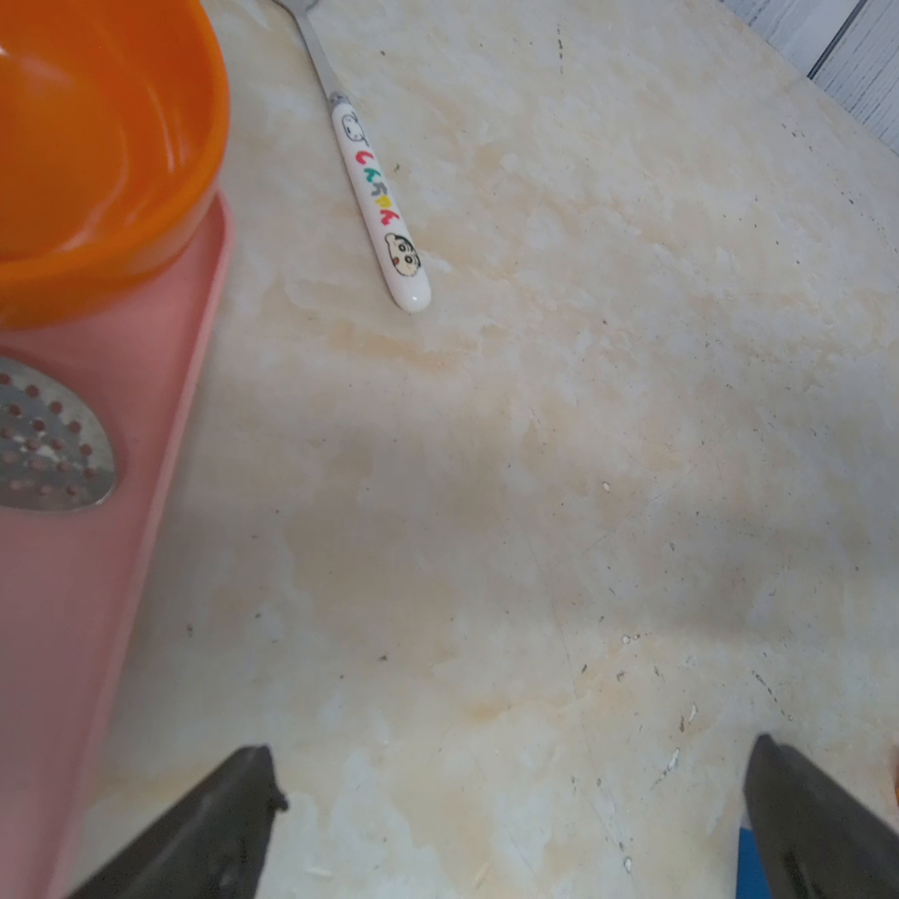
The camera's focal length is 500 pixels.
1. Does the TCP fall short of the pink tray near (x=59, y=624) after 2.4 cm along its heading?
Yes
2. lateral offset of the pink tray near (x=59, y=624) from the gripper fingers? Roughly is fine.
About 0.11 m left.
